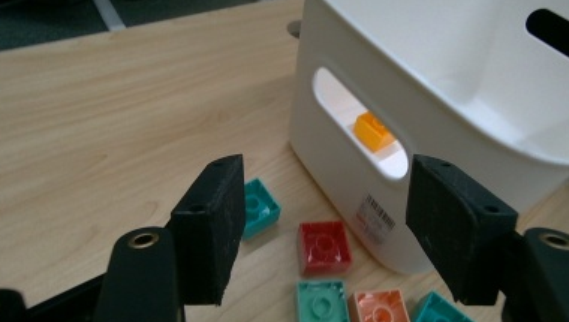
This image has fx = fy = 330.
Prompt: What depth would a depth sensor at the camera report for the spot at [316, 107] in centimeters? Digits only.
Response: 21.5

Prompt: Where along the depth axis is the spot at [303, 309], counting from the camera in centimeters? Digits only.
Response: 20.6

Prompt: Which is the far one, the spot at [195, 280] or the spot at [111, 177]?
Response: spot at [111, 177]

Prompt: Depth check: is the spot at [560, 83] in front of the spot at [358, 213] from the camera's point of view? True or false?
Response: false

